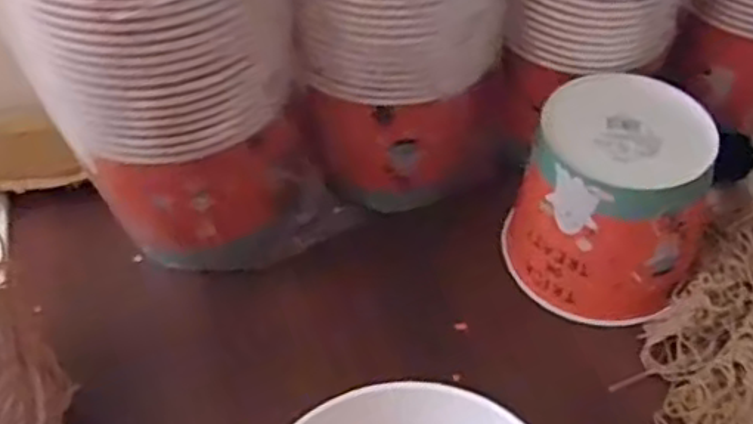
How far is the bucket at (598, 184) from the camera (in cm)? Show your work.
Edge pixels: (653, 78), (574, 320)
Real span ≈ 19.8 cm
Span in the image = √((653 - 574)² + (320 - 78)²) = 255 px
Focal length ≈ 830 px
Distance = focal length · real span / span in the image = 830 · 19.8 / 255 = 64.4 cm
